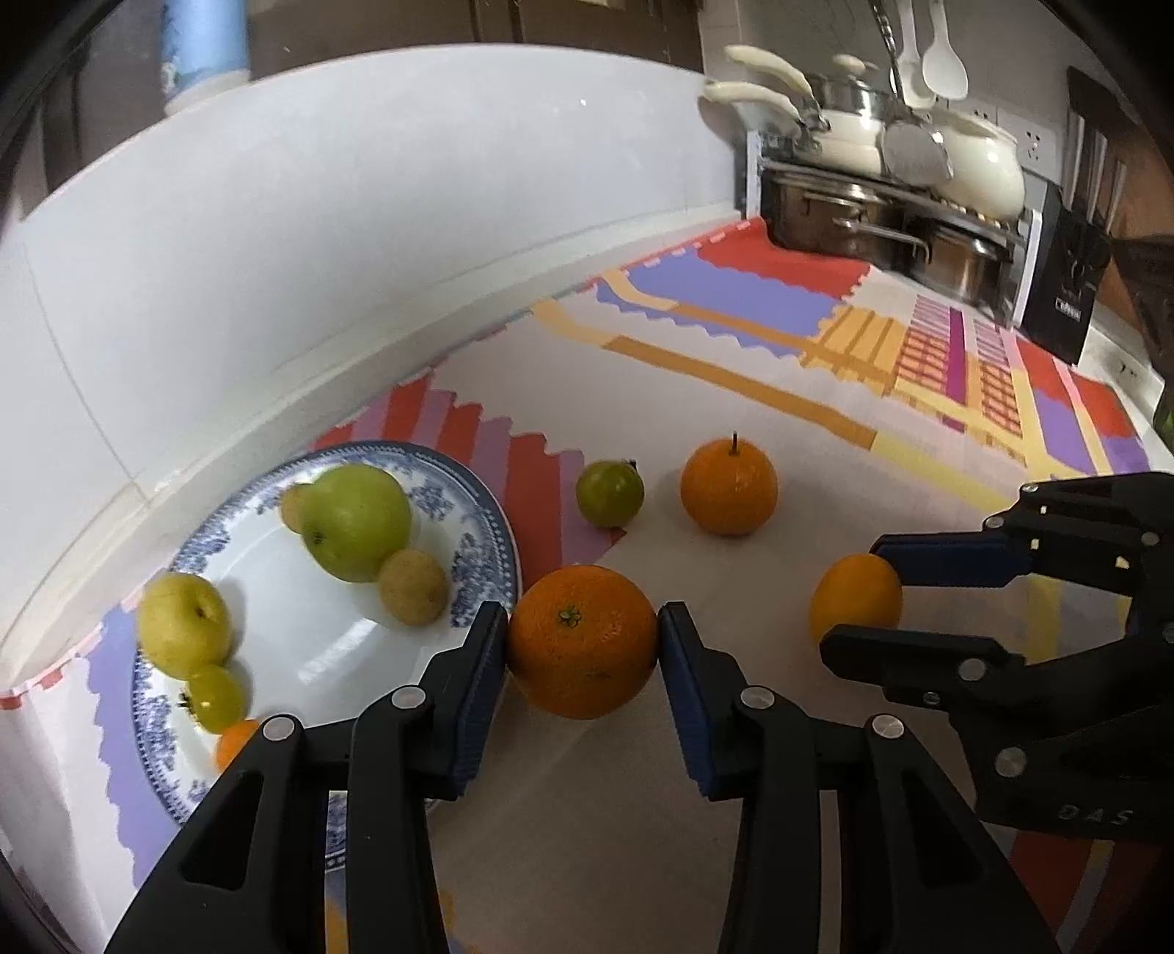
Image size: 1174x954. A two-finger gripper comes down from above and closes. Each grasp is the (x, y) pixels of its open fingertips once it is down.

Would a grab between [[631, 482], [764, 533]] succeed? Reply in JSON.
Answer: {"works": false, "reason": "blocked"}

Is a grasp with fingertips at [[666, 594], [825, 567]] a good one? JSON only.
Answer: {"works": false, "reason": "misses"}

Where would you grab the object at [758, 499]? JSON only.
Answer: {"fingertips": [[652, 514], [797, 501]]}

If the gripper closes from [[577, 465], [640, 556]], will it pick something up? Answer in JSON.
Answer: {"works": true}

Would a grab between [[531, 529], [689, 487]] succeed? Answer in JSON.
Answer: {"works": false, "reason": "blocked"}

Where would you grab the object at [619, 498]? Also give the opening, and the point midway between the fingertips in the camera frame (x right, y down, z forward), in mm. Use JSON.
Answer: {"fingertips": [[611, 454], [616, 565]], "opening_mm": 64, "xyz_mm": [14, 2, 189]}

